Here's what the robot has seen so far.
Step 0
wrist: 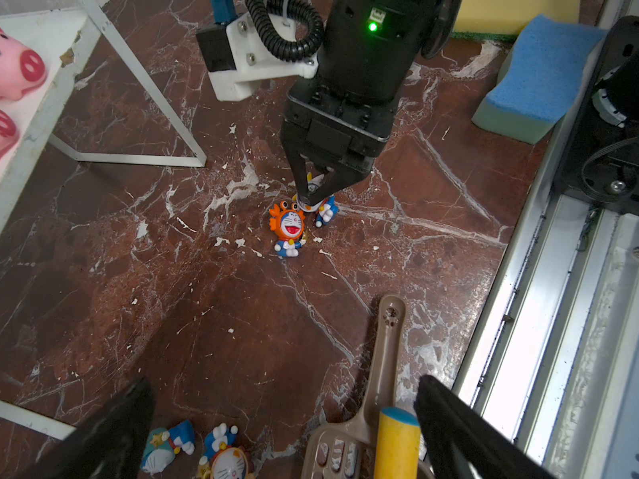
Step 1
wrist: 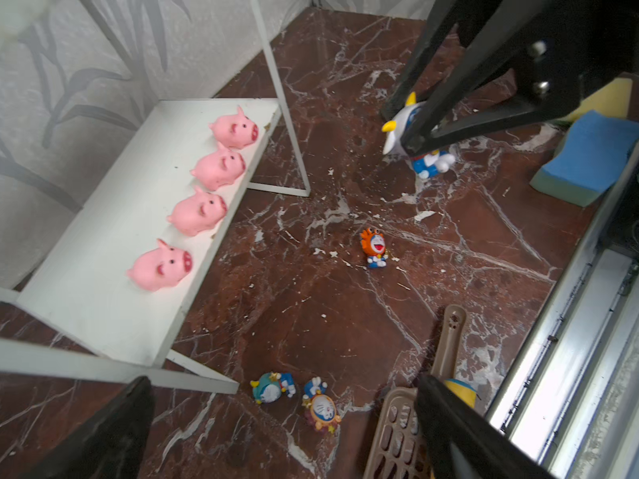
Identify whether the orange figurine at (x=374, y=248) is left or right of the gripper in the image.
Right, as far as I can tell.

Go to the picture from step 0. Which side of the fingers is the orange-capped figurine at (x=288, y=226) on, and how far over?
Looks like 0.6 cm right.

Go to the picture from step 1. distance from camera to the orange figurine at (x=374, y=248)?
Depth: 34.3 cm.

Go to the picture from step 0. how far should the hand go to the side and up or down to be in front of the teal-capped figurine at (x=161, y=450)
Move the gripper 9.7 cm left and 15.1 cm down.

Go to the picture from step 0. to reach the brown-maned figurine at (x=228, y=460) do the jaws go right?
no

